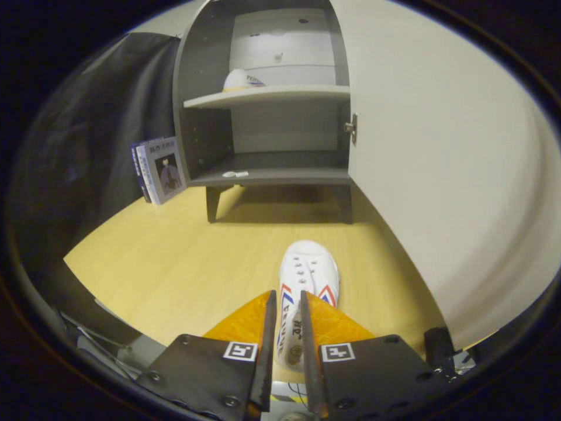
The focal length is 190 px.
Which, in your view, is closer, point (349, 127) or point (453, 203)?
point (453, 203)

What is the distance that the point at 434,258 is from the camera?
4.37 inches

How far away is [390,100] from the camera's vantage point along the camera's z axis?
0.16 m

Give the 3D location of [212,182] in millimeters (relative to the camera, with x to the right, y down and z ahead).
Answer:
(-142, -68, 378)

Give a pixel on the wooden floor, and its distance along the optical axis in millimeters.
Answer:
(162,263), 329 millimeters

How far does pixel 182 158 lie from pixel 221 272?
0.28 metres

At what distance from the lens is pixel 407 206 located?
15.8 centimetres

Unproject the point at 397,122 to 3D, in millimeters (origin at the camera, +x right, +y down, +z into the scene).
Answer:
(121, -110, 156)

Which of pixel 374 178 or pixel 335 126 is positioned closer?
pixel 374 178

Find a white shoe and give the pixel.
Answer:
[304,286]

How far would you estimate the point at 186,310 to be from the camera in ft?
0.77

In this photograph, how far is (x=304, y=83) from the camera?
1.558ft

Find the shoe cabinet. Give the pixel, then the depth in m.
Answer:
[267, 123], 0.574 m

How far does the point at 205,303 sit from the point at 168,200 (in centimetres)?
51.5

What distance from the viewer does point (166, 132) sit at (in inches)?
30.07

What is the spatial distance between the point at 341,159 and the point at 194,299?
0.49 m

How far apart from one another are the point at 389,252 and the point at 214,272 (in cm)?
33.7

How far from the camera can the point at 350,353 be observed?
55mm

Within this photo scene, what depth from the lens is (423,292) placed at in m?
0.23
